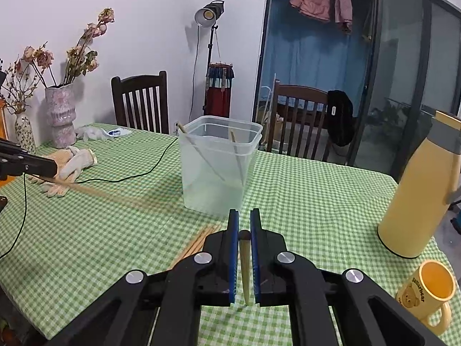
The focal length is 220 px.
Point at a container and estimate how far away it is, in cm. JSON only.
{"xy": [217, 164], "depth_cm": 40.5}
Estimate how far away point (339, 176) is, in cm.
68.5
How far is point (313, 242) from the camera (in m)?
0.404
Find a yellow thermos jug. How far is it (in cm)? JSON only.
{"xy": [427, 187], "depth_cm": 31.1}
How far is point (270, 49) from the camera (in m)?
2.966
